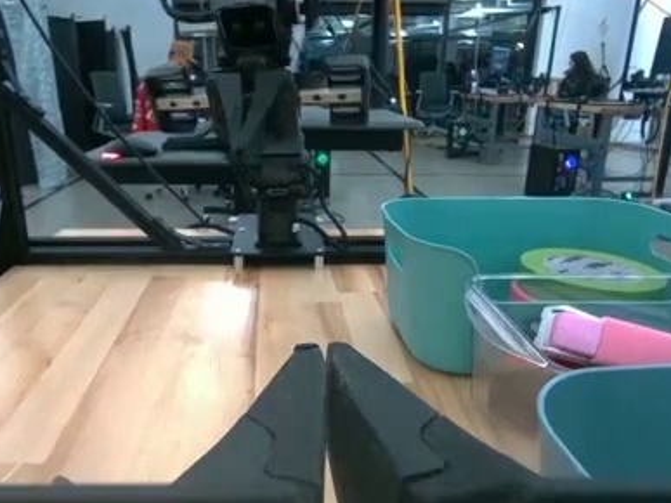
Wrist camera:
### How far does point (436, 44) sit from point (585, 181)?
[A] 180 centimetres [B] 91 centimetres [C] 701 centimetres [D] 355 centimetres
A

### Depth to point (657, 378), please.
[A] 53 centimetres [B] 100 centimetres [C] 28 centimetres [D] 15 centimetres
C

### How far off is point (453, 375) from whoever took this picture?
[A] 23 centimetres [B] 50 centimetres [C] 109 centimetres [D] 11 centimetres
B

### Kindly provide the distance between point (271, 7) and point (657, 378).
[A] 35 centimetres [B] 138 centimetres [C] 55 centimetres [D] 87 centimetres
A

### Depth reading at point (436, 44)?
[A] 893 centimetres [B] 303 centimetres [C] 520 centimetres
C

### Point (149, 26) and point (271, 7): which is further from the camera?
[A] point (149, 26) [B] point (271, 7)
A

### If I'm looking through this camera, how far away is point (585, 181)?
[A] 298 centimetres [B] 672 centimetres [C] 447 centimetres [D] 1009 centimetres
C

